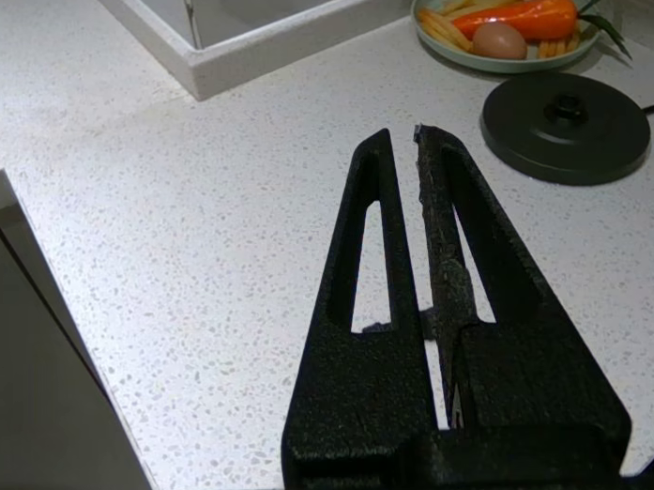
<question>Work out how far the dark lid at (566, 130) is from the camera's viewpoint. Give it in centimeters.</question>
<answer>The depth is 50.0 cm.</answer>
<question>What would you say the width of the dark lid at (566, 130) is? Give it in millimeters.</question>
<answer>My estimate is 136 mm.</answer>
